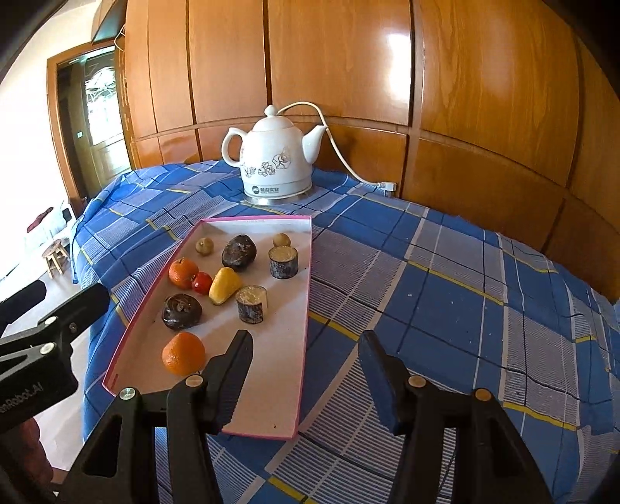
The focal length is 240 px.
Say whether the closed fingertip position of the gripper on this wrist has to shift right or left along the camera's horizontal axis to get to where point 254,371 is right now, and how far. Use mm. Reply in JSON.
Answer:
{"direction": "left", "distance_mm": 48}

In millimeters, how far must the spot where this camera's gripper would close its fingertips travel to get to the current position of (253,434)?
86

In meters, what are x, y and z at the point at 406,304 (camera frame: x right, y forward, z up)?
(0.120, 0.263, -0.040)

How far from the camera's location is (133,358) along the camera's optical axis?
0.194m

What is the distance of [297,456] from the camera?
14.3 cm

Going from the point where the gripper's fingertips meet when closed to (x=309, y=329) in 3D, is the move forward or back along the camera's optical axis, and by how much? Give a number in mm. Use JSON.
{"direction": "forward", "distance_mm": 109}

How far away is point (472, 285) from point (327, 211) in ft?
0.913

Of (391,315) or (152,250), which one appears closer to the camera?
(391,315)

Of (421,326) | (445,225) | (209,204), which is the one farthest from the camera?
(209,204)

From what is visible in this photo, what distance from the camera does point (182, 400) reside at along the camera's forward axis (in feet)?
0.203

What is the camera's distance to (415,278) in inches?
11.65

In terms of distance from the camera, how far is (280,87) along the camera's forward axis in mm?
484

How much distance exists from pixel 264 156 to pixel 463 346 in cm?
42.8

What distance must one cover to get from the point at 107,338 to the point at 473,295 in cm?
48.3

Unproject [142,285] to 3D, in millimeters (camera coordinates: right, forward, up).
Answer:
(-225, 274, -20)

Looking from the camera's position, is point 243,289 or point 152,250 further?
point 152,250

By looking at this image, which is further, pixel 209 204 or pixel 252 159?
pixel 209 204

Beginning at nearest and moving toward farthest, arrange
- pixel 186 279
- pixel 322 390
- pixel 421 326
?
pixel 322 390 → pixel 421 326 → pixel 186 279

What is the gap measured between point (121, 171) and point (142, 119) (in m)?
3.274

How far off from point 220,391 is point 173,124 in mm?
1116

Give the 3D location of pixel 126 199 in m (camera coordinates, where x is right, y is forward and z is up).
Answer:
(-0.596, 0.603, 0.238)

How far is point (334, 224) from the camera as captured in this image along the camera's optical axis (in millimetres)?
387

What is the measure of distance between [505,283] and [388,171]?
13.62 inches

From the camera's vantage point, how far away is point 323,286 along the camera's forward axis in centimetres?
28.3

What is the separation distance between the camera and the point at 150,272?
290mm

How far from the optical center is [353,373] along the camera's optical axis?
0.200 metres

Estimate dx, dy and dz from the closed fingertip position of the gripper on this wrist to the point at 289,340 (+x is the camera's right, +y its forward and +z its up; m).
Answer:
(-0.017, 0.095, -0.031)
